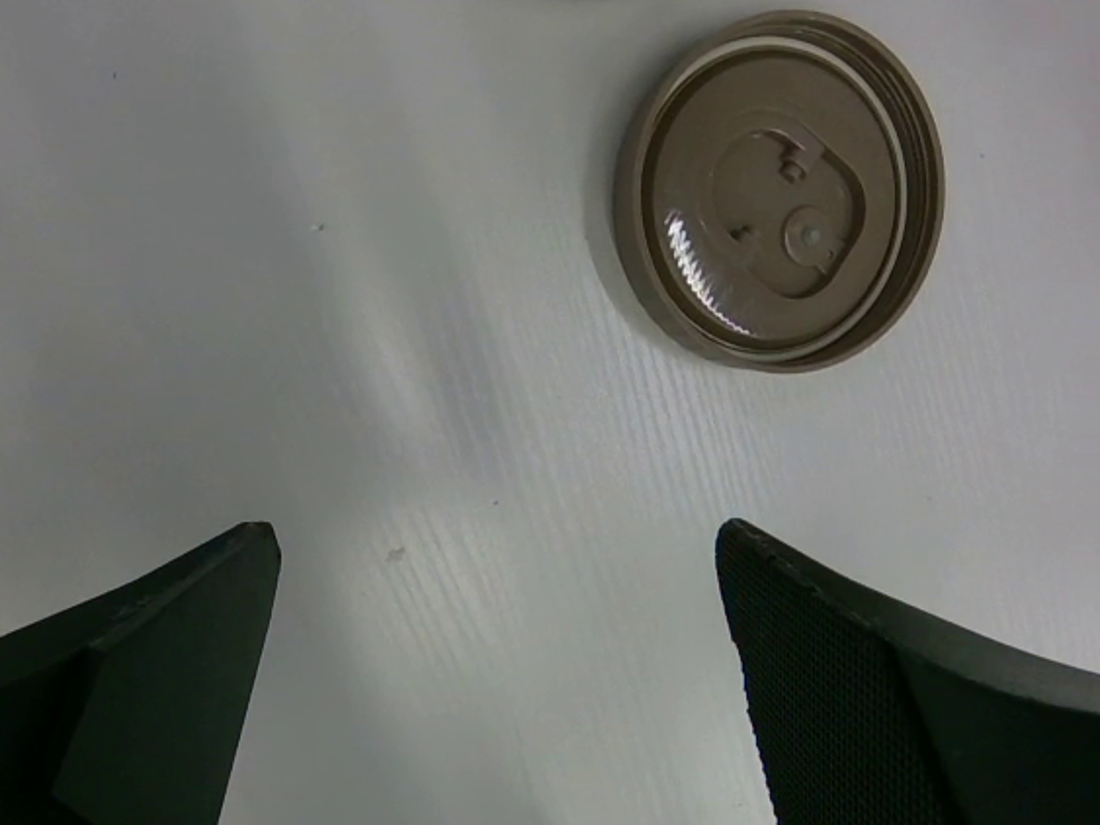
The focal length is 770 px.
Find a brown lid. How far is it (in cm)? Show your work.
Location: (780, 192)
Endpoints: (779, 14), (779, 370)
Size in the image = 370 - 14 = 356 px
True size: about 11.7 cm
Distance = focal length * true size / size in the image = 770 * 11.7 / 356 = 25.3 cm
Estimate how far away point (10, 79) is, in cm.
20.9
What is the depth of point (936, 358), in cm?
29.0
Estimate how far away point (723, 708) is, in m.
0.289
